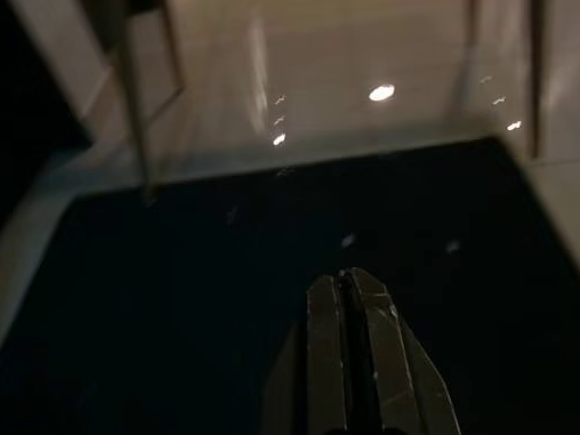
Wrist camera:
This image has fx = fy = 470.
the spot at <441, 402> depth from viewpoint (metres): 0.072
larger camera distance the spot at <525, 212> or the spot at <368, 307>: spot at <525, 212>
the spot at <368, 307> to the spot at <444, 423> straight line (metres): 0.026
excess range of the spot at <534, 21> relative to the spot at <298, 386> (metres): 0.891
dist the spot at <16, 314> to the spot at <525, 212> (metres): 1.191
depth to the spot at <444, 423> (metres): 0.068
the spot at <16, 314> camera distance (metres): 1.096
